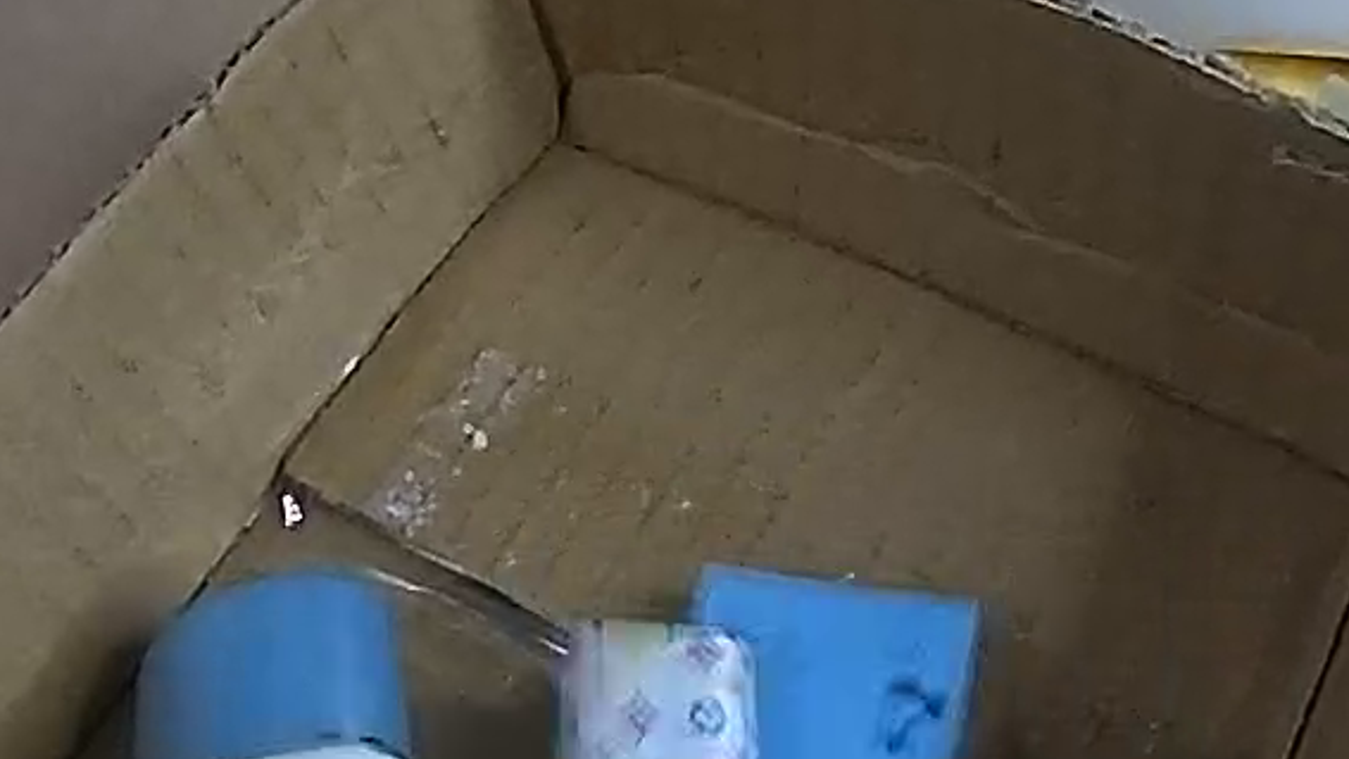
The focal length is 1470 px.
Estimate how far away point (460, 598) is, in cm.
21.7
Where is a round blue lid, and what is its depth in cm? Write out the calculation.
Pixel: (274, 662)
Endpoints: (136, 706), (395, 655)
Apparent size = sqrt((395 - 136)^2 + (706 - 655)^2) = 264 px
Actual size ≈ 3.5 cm
Depth = focal length * actual size / apparent size = 1470 * 3.5 / 264 = 19.5 cm
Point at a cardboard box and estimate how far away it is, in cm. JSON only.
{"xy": [619, 243], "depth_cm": 24.4}
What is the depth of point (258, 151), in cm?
20.5
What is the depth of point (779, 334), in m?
0.230
